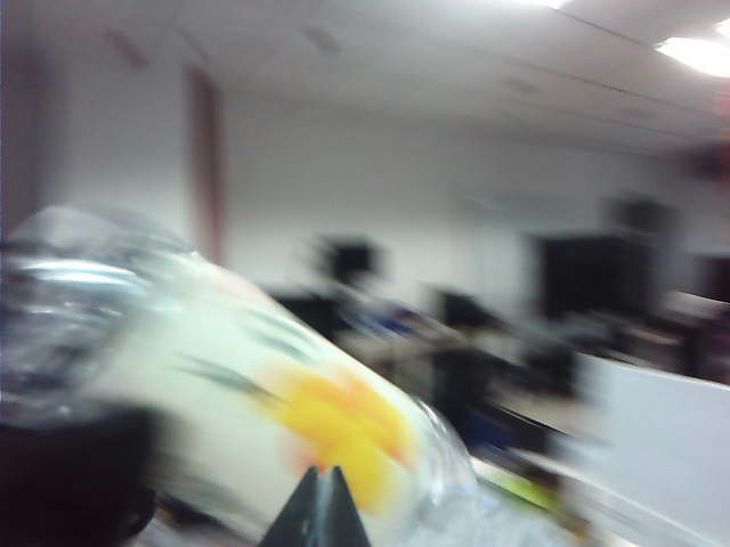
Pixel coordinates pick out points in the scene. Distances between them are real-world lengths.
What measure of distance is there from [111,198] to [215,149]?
835 millimetres

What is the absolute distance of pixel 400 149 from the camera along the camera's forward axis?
4.140 m

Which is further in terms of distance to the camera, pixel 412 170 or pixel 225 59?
pixel 412 170

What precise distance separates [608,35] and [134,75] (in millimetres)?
2772

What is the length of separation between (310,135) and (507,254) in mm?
1954

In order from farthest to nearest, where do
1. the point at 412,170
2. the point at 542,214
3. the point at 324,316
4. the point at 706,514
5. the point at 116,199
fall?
the point at 542,214
the point at 412,170
the point at 116,199
the point at 324,316
the point at 706,514

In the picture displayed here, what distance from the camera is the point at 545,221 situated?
4.695 m

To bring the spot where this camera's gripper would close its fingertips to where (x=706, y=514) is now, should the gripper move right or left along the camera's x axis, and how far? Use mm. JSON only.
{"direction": "right", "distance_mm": 509}

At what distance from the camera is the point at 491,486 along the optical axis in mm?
1097

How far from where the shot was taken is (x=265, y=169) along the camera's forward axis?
12.115 ft

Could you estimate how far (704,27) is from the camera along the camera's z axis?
294.0 cm

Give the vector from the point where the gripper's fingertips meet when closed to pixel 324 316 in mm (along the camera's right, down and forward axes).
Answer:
(-135, 99, 1483)

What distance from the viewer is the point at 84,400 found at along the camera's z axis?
0.115m

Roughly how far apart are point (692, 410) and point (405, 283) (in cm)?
331.2

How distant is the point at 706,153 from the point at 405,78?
3.396 m

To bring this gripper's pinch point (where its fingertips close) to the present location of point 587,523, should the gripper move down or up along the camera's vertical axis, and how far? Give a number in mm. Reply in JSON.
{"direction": "down", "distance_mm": 480}

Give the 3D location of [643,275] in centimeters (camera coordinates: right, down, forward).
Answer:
(212.3, 2.7, 406.6)

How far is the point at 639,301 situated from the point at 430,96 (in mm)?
2252

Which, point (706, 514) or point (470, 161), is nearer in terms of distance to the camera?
point (706, 514)

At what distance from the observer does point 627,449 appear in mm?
909

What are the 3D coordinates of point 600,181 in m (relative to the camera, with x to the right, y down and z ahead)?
(2.195, -0.864, 4.996)

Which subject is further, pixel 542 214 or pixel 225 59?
pixel 542 214

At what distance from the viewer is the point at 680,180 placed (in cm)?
522.9

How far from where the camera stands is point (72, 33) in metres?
2.722

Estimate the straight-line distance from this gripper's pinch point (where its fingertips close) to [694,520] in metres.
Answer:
0.925

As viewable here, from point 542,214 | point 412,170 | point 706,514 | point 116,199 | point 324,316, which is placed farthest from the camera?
point 542,214

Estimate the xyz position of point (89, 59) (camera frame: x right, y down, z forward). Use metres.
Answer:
(-1.607, -1.209, 2.967)
